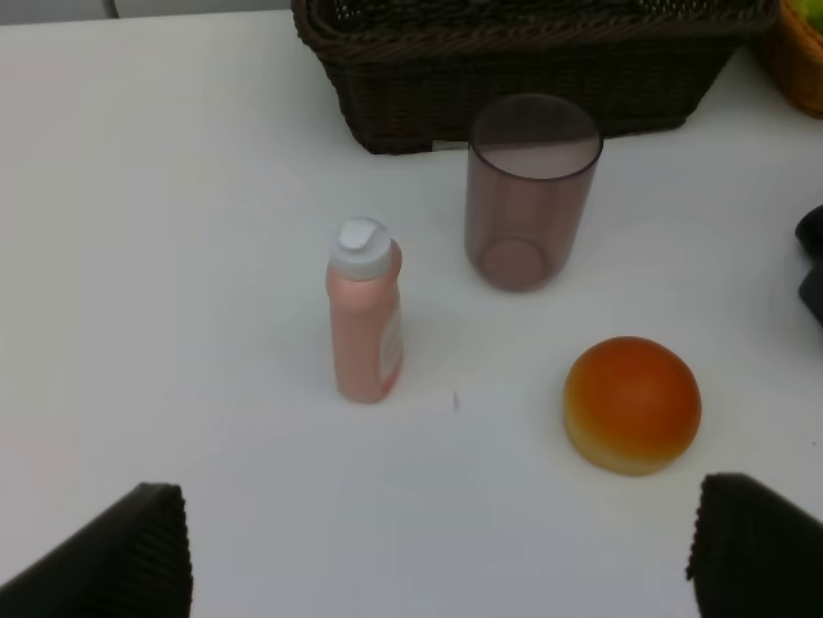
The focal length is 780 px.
To pass between the cup and the pink bottle at pixel (x=367, y=313) without going around either, which side of the cup should the fingers skim past, right or left? Format: JSON -> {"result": "left"}
Of the pink bottle at pixel (x=367, y=313) and the cup, how many sit further right in the photo than the cup: one or none? Format: JSON -> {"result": "none"}
